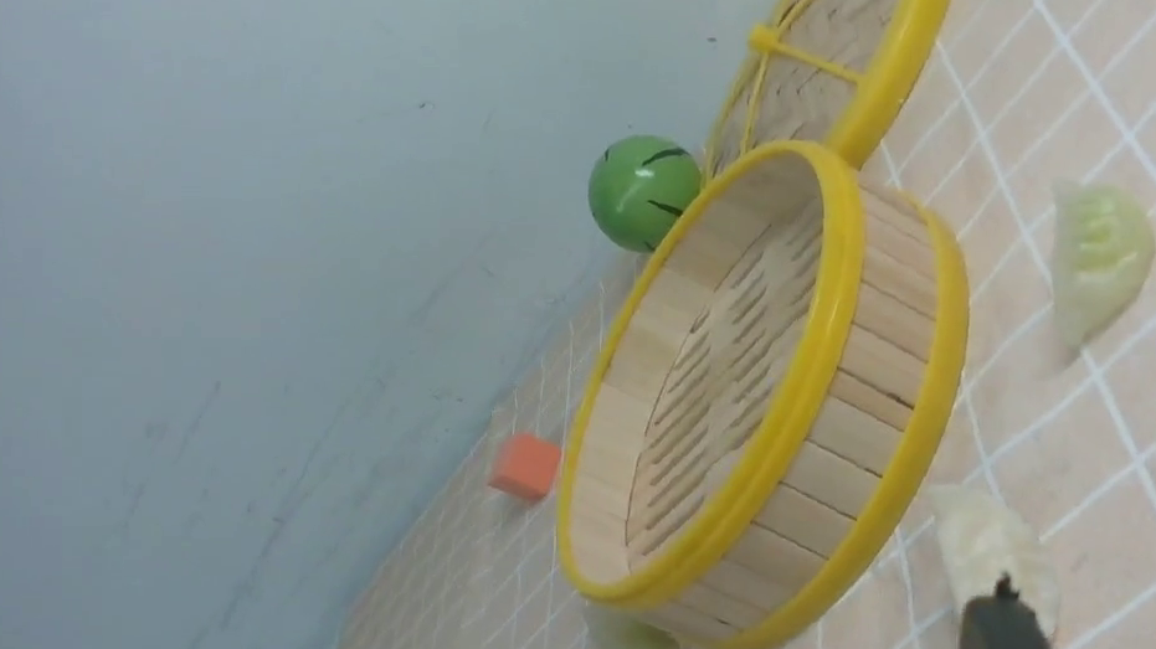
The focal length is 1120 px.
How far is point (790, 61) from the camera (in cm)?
62.2
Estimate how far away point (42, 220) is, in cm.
83.6
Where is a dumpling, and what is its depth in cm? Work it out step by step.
Location: (987, 541)
Edge pixels: (946, 571), (1045, 551)
Apparent size = √((1045 − 946)² + (571 − 551)²) = 101 px
Actual size ≈ 3.1 cm
Distance from the camera = focal length × actual size ÷ apparent size = 1120 × 3.1 ÷ 101 = 34.4 cm
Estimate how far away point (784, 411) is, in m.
0.400
